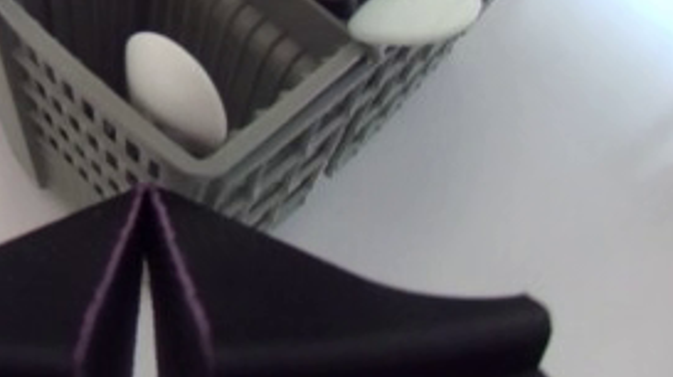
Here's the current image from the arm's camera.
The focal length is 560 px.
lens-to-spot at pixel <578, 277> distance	27cm
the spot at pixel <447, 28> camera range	12cm
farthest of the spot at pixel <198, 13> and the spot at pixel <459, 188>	the spot at pixel <459, 188>
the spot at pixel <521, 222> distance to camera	27cm
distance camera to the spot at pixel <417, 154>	26cm
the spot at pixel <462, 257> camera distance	25cm
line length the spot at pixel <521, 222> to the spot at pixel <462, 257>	4cm
